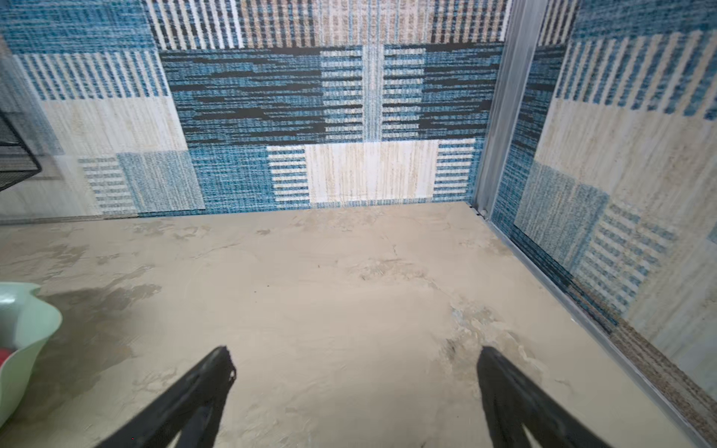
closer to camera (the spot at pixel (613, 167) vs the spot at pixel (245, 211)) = the spot at pixel (613, 167)
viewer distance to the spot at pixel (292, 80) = 42.1cm
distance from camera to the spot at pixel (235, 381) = 21.8cm
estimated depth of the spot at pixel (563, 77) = 33.7cm
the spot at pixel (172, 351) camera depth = 24.1cm
